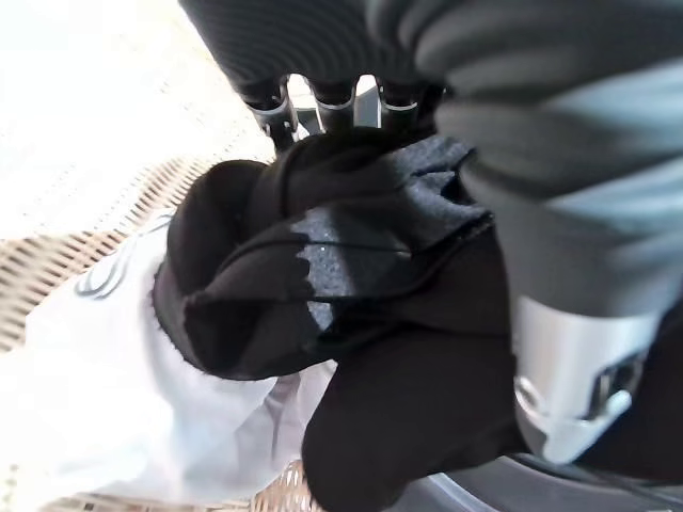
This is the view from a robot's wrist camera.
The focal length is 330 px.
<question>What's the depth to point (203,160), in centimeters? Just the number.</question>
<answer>26.1</answer>
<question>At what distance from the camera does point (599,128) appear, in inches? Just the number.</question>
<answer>1.7</answer>
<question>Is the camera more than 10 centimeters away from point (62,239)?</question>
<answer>yes</answer>
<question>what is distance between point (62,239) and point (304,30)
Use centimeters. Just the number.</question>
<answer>19.6</answer>
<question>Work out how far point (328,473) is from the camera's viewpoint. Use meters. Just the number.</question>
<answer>0.113</answer>
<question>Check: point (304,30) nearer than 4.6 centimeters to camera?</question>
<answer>no</answer>
